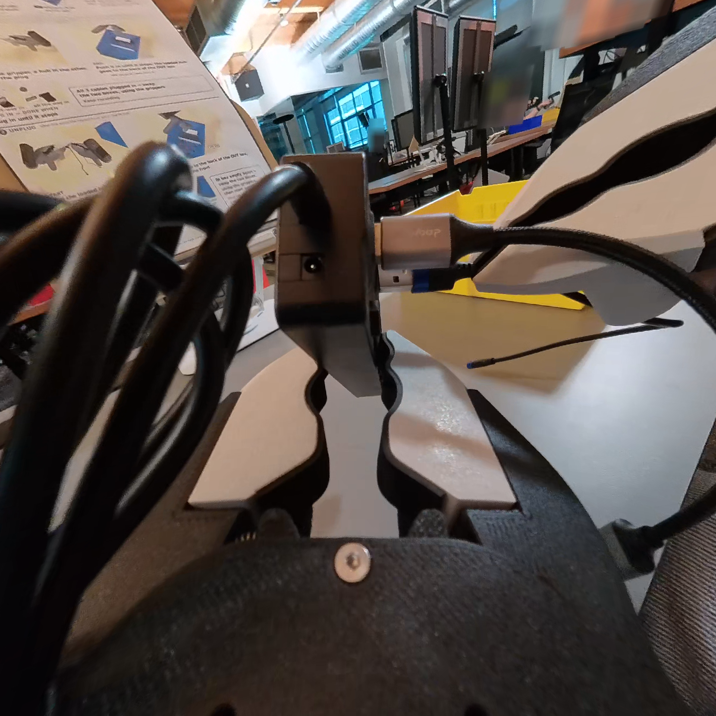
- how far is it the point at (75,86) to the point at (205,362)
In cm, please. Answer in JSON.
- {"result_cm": 55.1}
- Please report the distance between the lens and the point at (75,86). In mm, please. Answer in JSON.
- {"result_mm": 368}
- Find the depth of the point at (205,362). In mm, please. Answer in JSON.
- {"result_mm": 63}
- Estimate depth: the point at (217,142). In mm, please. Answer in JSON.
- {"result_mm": 431}
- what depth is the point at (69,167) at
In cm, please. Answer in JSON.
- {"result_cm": 34.8}
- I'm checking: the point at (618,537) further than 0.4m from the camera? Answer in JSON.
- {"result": false}
